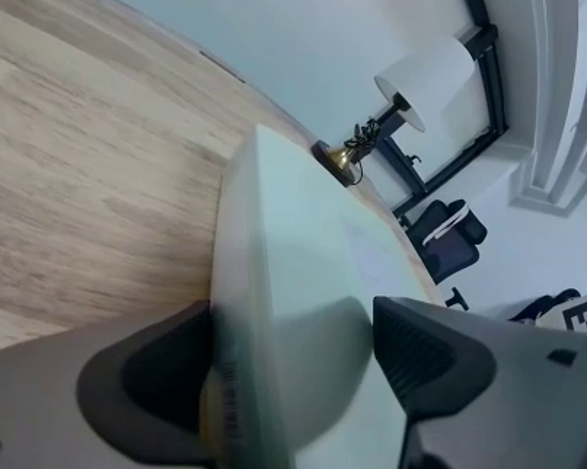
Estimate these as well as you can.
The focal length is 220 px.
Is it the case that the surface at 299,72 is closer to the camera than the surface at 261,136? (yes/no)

No

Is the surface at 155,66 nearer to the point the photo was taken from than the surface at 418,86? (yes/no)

Yes

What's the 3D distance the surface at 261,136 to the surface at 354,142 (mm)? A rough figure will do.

391

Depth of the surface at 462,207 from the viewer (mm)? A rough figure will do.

1343

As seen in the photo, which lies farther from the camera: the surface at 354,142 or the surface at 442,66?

surface at 354,142

